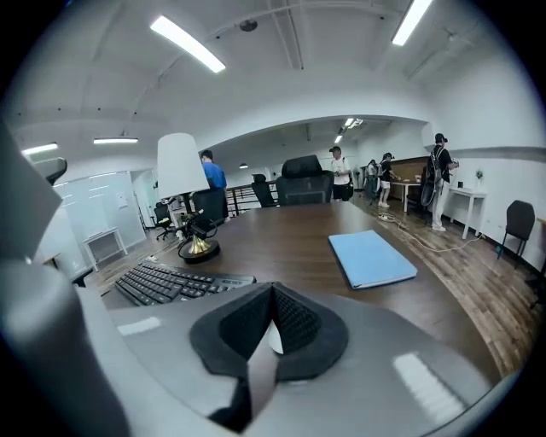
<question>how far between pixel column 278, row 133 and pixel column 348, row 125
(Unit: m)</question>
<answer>Approx. 2.7 m.</answer>
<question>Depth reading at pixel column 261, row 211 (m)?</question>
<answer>Approx. 1.0 m.</answer>
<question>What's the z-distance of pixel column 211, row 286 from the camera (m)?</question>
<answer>Approx. 0.2 m.</answer>
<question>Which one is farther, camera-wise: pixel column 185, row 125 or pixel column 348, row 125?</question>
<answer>Pixel column 348, row 125.</answer>
